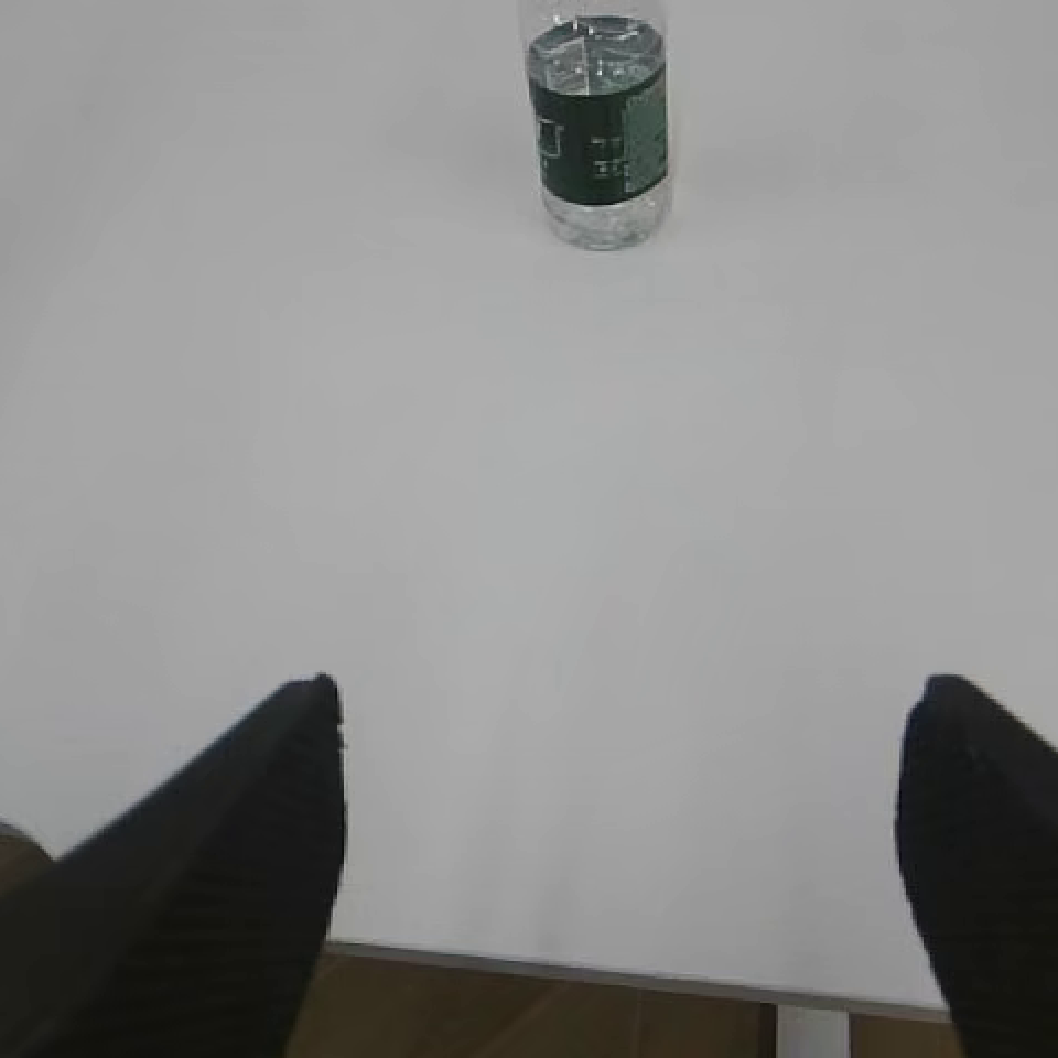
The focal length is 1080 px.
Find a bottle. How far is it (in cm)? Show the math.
Location: (600, 131)
Edges: (536, 126), (668, 121)
Size in the image = sqrt((668 - 536)^2 + (126 - 121)^2) = 132 px
True size ≈ 5.5 cm
Depth = focal length * true size / size in the image = 1080 * 5.5 / 132 = 45.0 cm
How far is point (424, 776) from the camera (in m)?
0.35
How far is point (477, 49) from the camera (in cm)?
59.2
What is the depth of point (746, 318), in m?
0.47
